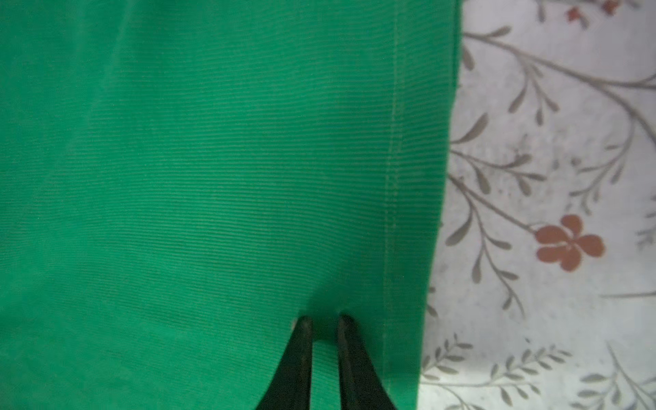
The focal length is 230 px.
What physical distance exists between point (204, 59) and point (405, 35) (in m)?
0.07

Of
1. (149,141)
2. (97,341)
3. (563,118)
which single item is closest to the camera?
(563,118)

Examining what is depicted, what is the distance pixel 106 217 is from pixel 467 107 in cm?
15.8

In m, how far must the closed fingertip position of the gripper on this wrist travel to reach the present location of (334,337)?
0.007

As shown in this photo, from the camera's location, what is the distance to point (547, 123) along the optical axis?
73mm

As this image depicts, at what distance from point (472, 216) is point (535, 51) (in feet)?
0.17

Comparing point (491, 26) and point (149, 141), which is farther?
point (149, 141)

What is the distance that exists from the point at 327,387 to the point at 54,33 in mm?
186

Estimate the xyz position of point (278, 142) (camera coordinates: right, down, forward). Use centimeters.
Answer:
(-1.8, -2.1, 8.8)

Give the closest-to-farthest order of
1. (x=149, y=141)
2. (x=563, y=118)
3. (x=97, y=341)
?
(x=563, y=118)
(x=149, y=141)
(x=97, y=341)

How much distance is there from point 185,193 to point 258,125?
0.04m

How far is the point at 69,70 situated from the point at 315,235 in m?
0.13

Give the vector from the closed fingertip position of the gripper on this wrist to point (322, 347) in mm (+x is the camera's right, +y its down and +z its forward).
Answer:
(-1, 10, 5)

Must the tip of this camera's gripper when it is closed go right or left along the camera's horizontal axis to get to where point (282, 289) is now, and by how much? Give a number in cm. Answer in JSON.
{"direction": "left", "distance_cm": 1.8}

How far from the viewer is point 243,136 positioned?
89mm

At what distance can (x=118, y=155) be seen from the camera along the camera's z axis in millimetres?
101

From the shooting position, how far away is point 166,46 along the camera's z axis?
88 millimetres

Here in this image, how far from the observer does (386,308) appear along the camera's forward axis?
9.2 centimetres

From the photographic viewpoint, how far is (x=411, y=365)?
95 millimetres

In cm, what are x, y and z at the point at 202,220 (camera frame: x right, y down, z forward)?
(-5.3, 0.9, 9.9)

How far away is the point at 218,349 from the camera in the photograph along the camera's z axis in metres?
0.11

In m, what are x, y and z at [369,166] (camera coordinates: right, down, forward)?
(0.016, -0.011, 0.085)

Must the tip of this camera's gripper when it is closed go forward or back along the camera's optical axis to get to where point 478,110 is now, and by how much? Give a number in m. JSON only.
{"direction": "back", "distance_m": 0.018}

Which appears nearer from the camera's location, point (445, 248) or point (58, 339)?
point (445, 248)

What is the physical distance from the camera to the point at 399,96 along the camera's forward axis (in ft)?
0.26

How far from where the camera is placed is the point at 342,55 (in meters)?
0.08
